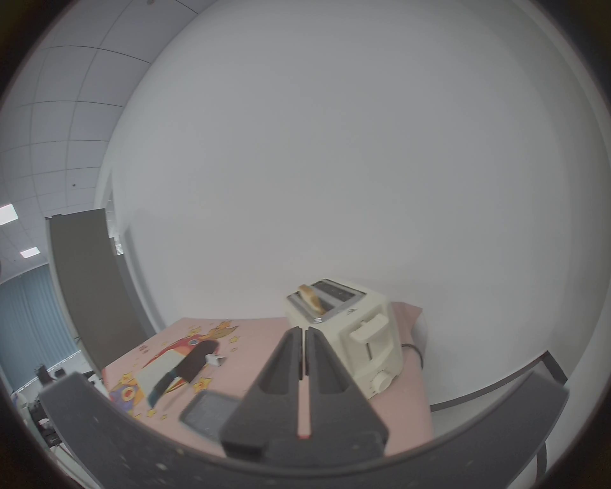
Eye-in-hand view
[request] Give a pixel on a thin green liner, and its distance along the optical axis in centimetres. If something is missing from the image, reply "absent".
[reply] absent
